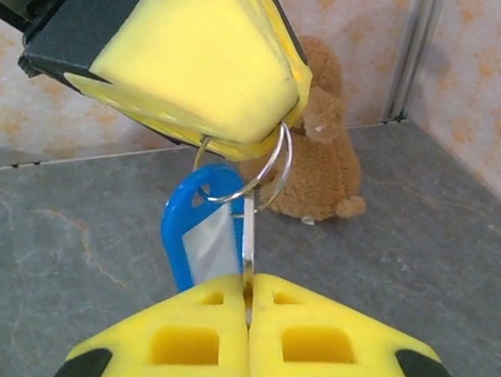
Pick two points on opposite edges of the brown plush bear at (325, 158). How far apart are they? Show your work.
Physical span: about 19.1 cm
Opposite edges: (315, 220), (341, 72)
Apparent span = sqrt((341 - 315)^2 + (220 - 72)^2) = 150 px
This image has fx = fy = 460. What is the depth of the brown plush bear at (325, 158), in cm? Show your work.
Distance from the camera = focal length * physical span / apparent span = 460 * 19.1 / 150 = 58.6 cm
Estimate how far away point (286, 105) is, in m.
0.092
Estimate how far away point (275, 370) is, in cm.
6.0
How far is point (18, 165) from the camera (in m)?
0.672
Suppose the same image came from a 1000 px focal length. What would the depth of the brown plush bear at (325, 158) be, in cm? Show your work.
Distance from the camera = focal length * physical span / apparent span = 1000 * 19.1 / 150 = 127.3 cm
